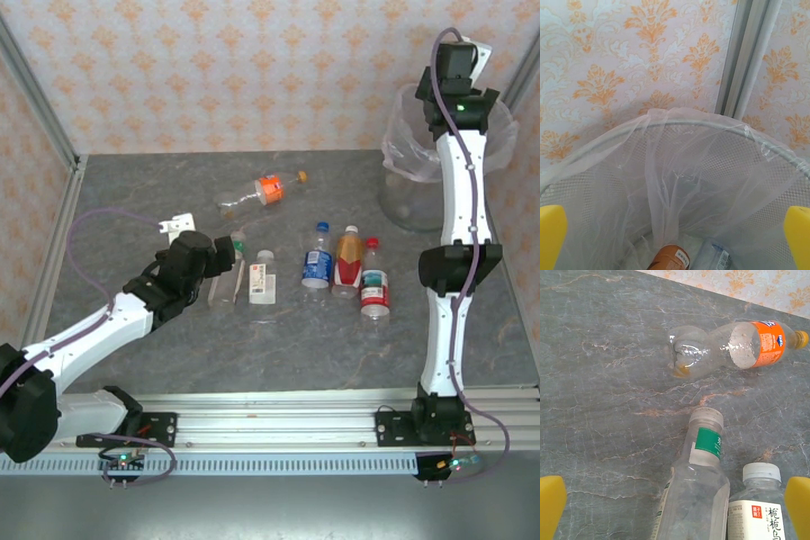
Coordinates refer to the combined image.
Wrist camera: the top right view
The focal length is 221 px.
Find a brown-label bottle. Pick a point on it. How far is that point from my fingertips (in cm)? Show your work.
Where the fingertips would meet: at (675, 215), depth: about 9.3 cm
Brown-label bottle: at (669, 258), depth: about 33.6 cm
Forward = object depth - fingertip depth = 33.6 - 9.3 = 24.3 cm
Right of the fingertips: about -0.9 cm
Down from the fingertips: about 15.8 cm
Straight-line distance = sqrt(forward^2 + right^2 + down^2) = sqrt(24.3^2 + (-0.9)^2 + 15.8^2) = 29.0 cm
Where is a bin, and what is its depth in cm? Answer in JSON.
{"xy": [729, 168], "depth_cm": 25.4}
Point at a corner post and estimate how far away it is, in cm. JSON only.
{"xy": [749, 57], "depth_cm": 30.4}
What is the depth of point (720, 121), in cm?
22.5
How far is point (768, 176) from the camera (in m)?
0.219
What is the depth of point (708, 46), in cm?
29.5
